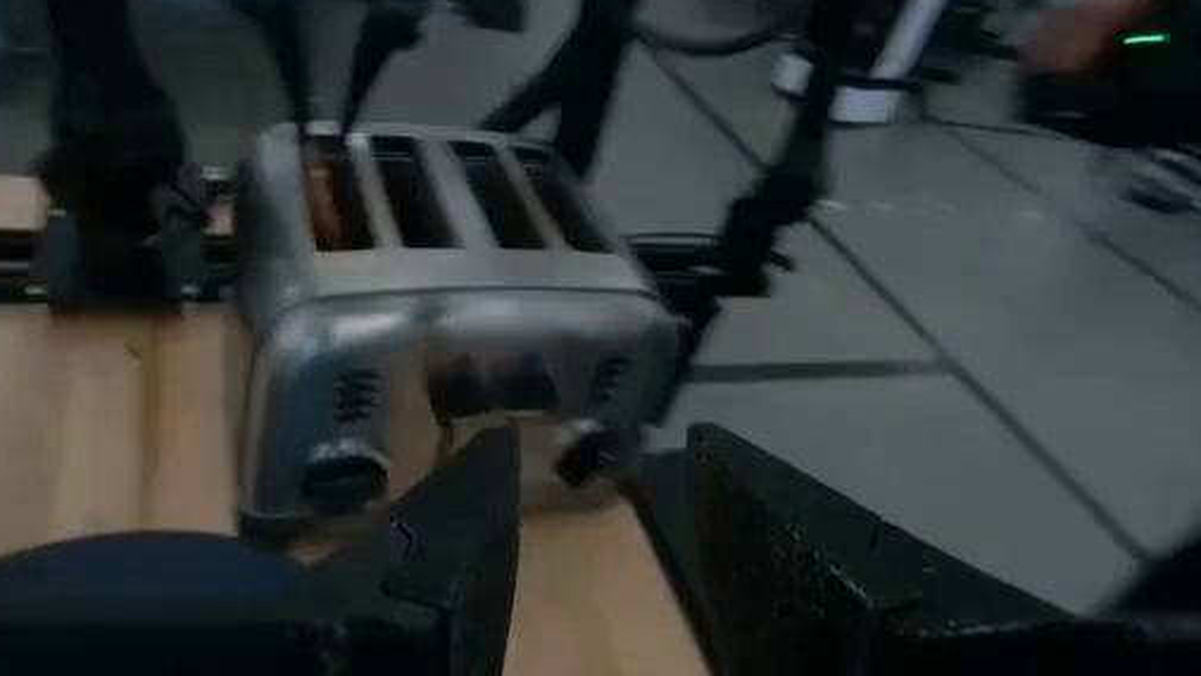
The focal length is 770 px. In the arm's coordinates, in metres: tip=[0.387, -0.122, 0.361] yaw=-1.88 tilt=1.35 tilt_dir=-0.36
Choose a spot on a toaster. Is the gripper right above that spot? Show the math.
Toaster: pixel (448, 303)
Where the gripper would land: below the image
Gap right in the image ≈ -0.032 m
Gap up in the image ≈ 0.284 m
Image right, in the arm's axes = (cos(yaw), sin(yaw)) = (cos(-1.88), sin(-1.88)) = (-0.304, -0.953)
Image up, in the arm's axes = (-sin(yaw), cos(yaw)) = (0.953, -0.304)
Move = gap right * image right + gap up * image up = -0.032 * (-0.304, -0.953) + 0.284 * (0.953, -0.304) = (0.280, -0.056) m
Goal = tip + move = (0.387, -0.122) + (0.280, -0.056) = (0.667, -0.178) m
Distance to move = sqrt(0.280^2 + (-0.056)^2) = 0.286 m
Lined up (within 0.02 m)? 0.286 >= 0.02, so no
